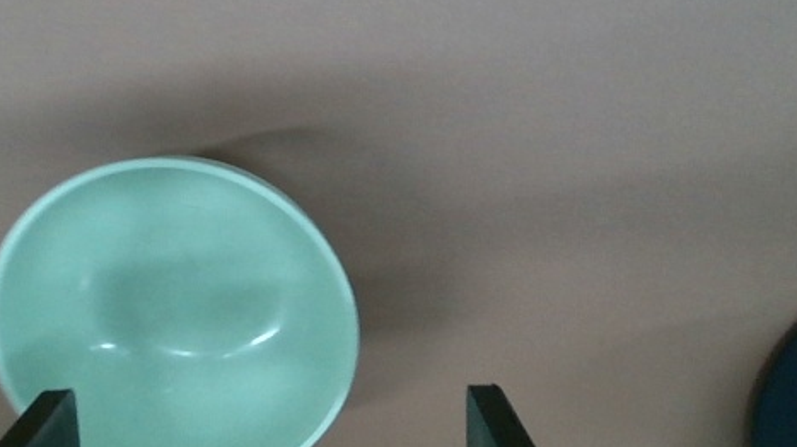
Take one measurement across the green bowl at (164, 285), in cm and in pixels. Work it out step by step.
Physical size: about 13.6 cm
Edge pixels: (36, 202), (312, 443)
Size in the image = sqrt((312 - 36)^2 + (443 - 202)^2) = 366 px
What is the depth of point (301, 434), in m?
0.260
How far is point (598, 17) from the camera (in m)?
0.258
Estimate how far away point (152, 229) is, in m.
0.278
